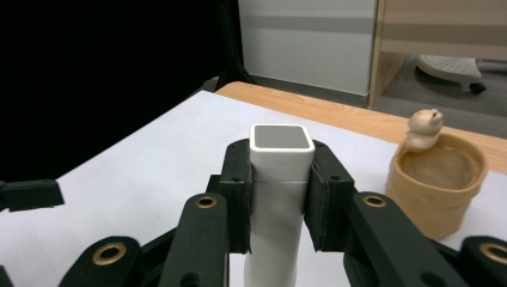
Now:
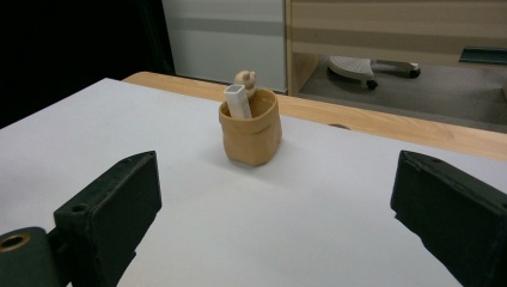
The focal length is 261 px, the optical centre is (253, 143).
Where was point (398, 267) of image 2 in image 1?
out of view
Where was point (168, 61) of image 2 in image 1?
[241, 61]
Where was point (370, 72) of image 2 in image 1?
[476, 73]
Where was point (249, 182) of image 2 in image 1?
hidden
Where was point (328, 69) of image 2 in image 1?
[416, 69]
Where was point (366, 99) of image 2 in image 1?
[470, 106]
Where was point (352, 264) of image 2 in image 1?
out of view
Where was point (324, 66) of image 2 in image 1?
[411, 65]
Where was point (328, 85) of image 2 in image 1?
[417, 88]
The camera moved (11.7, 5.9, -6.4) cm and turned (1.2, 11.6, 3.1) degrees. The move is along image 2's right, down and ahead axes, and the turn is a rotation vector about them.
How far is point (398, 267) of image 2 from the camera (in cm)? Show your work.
Match in image 1: out of view, so can't triangulate
Estimated depth: about 22.1 cm
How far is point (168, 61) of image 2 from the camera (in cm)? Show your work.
Match in image 1: (241, 61)
Lens distortion: small
With the camera's turn undone = (241, 61) rotated by (-1.2, -11.6, -3.1) degrees = (183, 67)
Disparity in x = 183 - 168 = 15 px
Pixels from centre = 183 - 253 = -70 px
Depth = (focal length * move right - pixels from centre * move ahead) / disparity = (261 * 11.7 - (-70) * (-6.4)) / 15 = (3053.7 - 448) / 15 = 2605.7 / 15 = 173.7 cm
